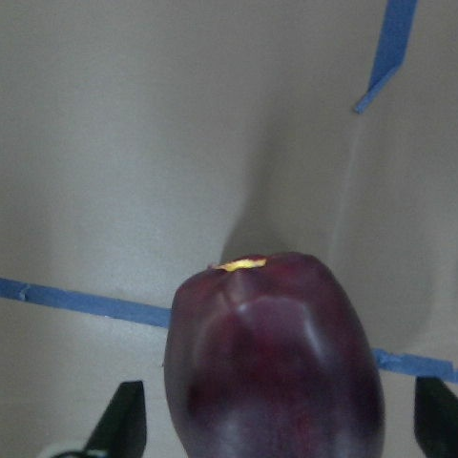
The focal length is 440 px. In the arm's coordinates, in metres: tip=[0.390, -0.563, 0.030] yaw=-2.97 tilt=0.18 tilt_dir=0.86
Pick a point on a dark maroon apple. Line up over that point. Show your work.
Dark maroon apple: pixel (271, 372)
Going straight down, the gripper lands at: (276, 388)
Error right in the picture ~ 0.001 m
Error up in the picture ~ 0.025 m
Picture right, in the arm's axes = (cos(yaw), sin(yaw)) = (cos(-2.97), sin(-2.97)) = (-0.985, -0.171)
Picture up, in the arm's axes = (-sin(yaw), cos(yaw)) = (0.171, -0.985)
Move = error right * picture right + error up * picture up = 0.001 * (-0.985, -0.171) + 0.025 * (0.171, -0.985) = (0.003, -0.025) m
Target = tip + move = (0.390, -0.563) + (0.003, -0.025) = (0.393, -0.588) m
Distance to move = sqrt(0.003**2 + (-0.025)**2) = 0.025 m
Lined up already (within 0.02 m)? 0.025 >= 0.02, so no
